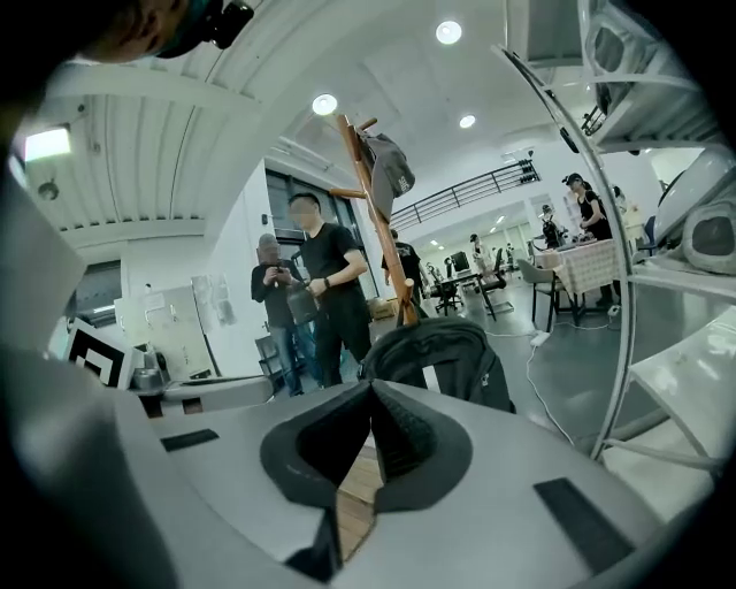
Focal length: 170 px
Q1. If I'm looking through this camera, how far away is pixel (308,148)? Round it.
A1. Looks like 3.3 meters.

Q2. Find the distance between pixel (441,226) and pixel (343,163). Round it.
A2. It comes to 3.6 meters.

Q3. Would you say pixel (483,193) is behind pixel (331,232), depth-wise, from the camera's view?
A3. Yes

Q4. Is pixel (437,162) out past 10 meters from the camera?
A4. No

